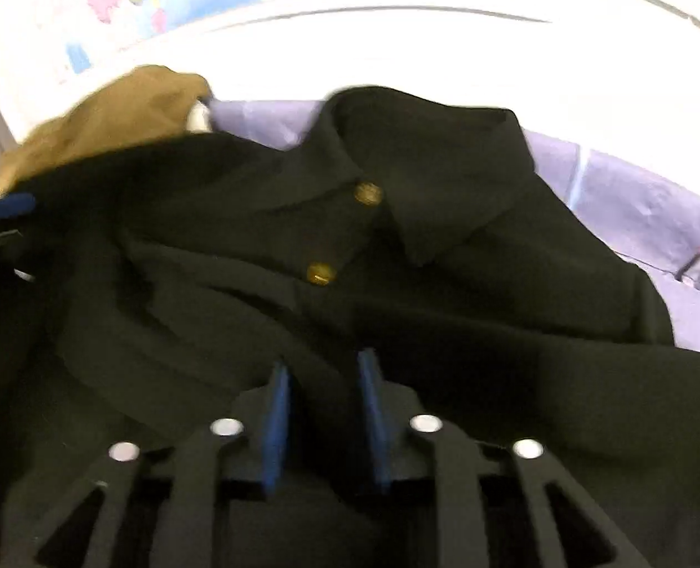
How far does the camera sit from the spot at pixel 501,192? Give it in cm. Answer in JSON.
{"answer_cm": 19.0}
Depth of the spot at pixel 373,134 from the viewer? Give it in cm. Answer in JSON.
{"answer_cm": 22.3}
Between the spot at pixel 383,252 and the spot at pixel 499,195, how far is it? Give it in cm. Answer in JSON.
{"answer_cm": 8.1}
I want to know how far the spot at pixel 501,192 is from the spot at pixel 338,26. Give it in cm. Answer in JSON.
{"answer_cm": 18.2}
How much distance separates the camera from the spot at pixel 227,270? Give it in cm. Answer in JSON.
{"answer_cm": 19.4}
The spot at pixel 338,26 closer than 10 centimetres to the lens? Answer in JSON.
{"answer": false}
i need the depth for the spot at pixel 480,60
Give it in cm. Answer in JSON.
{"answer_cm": 19.4}
In this picture, how far from the camera is the spot at pixel 499,195? Give it in cm. Answer in JSON.
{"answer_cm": 19.0}
